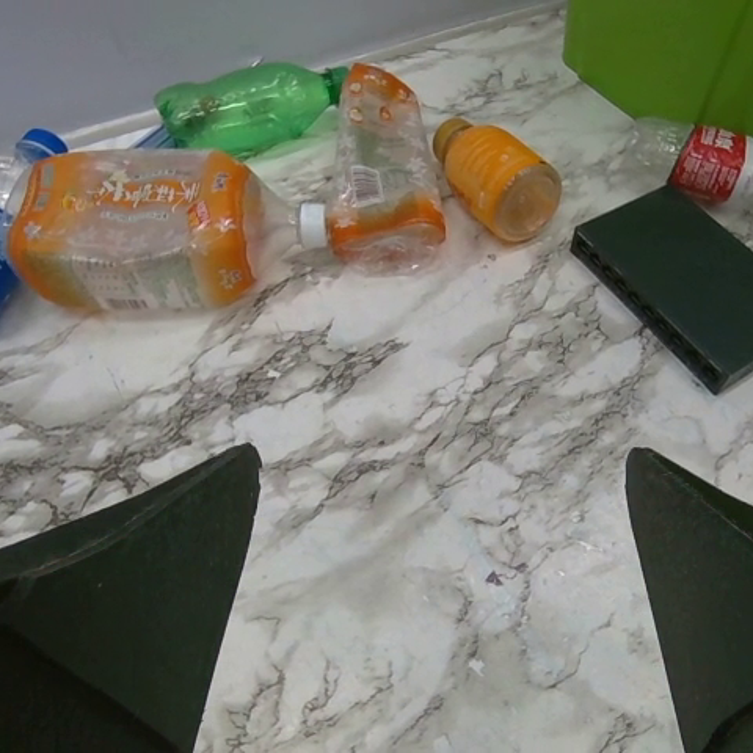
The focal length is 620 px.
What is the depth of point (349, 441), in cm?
38.5
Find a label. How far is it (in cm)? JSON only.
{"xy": [723, 165], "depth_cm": 46.4}
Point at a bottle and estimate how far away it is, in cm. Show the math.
Position in the image: (507, 187)
Opposite edges: (466, 205), (520, 143)
Apparent size = sqrt((520 - 466)^2 + (205 - 143)^2) = 82 px
Physical size ≈ 6.0 cm
Depth = focal length * physical size / apparent size = 620 * 6.0 / 82 = 45.4 cm
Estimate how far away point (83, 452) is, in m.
0.37
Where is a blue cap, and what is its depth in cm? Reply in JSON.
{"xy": [41, 141], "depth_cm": 46.3}
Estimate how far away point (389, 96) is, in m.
0.50
